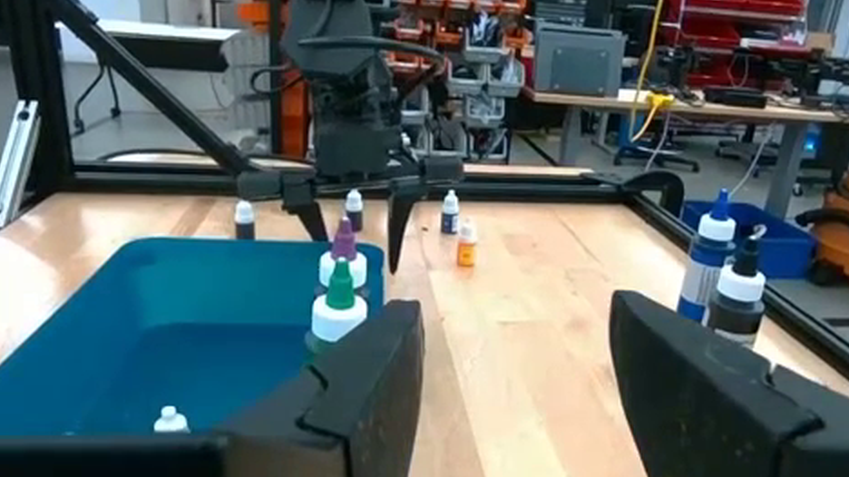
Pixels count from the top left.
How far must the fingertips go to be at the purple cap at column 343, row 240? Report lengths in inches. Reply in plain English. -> Straight-line range from the fingertips to the purple cap at column 343, row 240: 9.7 in.
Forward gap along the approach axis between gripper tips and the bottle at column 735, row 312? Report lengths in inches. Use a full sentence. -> In the pointing direction, the distance still to close between the jaws and the bottle at column 735, row 312 is 9.3 in.
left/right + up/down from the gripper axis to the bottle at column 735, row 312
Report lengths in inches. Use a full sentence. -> The alignment correction needed for the bottle at column 735, row 312 in gripper coordinates is 6.6 in right and 5.4 in down.
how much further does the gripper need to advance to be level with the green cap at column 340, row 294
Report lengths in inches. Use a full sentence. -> In the gripper's forward direction, the gap from the tips to the green cap at column 340, row 294 measures 6.5 in.
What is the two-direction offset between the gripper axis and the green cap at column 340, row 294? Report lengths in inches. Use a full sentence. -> Aligning the claw with the green cap at column 340, row 294 in the gripper's frame takes 2.8 in left and 3.4 in down.
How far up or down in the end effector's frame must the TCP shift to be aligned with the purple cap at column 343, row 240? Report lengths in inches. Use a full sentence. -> In gripper coordinates, the vertical correction needed to align with the purple cap at column 343, row 240 is 3.1 in down.
